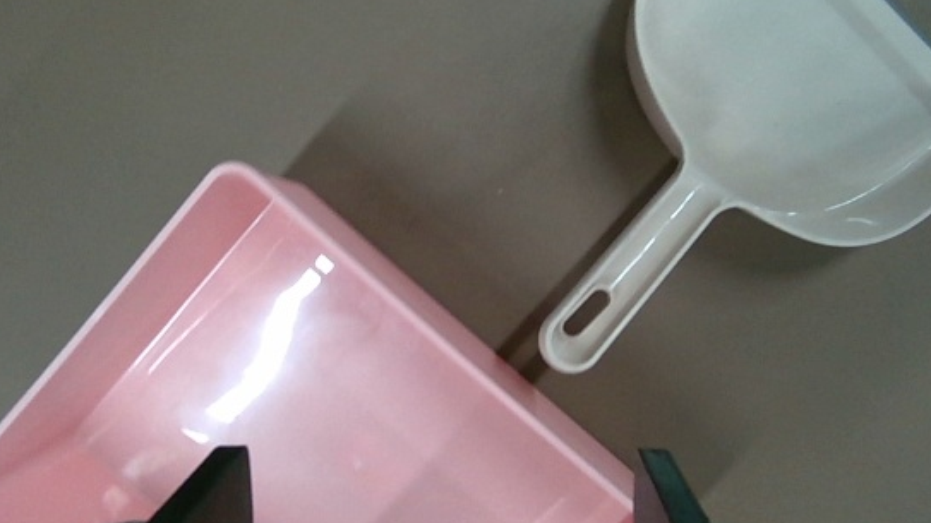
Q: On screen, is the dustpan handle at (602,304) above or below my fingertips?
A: Above
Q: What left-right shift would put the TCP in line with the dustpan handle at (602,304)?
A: Right 7.2 centimetres
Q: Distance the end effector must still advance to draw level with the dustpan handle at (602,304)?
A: Roughly 18.4 centimetres
